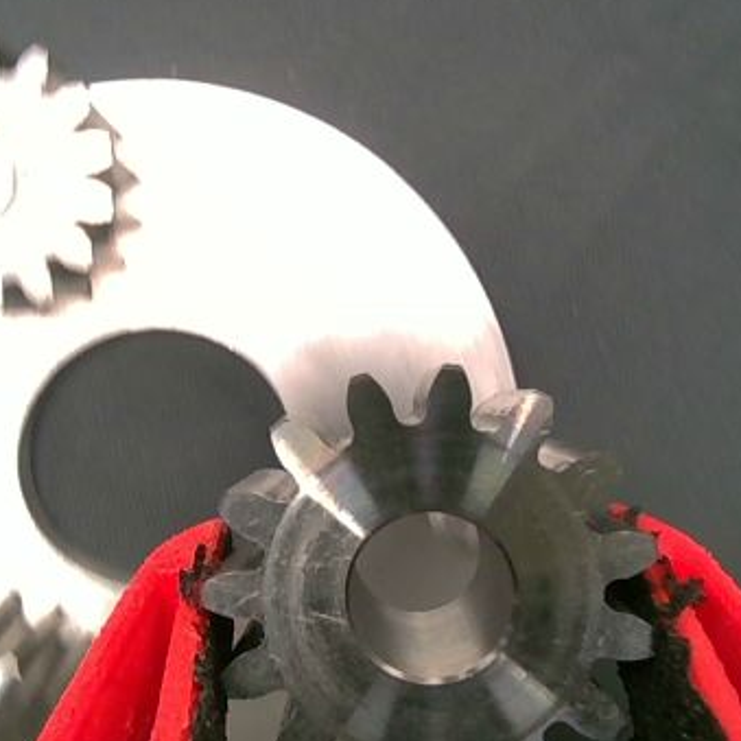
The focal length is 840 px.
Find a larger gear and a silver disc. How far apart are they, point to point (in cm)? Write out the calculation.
Larger gear: pixel (479, 530), depth ≈ 7.5 cm
Silver disc: pixel (272, 241), depth ≈ 15.7 cm
Difference across the image ≈ 4.3 cm
Depth difference = 15.7 − 7.5 = 8.2 cm
Straight-line distance = √(difference across the image² + depth difference²) = √(4.3² + 8.2²) = 9.3 cm
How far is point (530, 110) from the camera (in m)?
0.168
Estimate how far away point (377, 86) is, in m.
0.165
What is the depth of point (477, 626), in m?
0.078
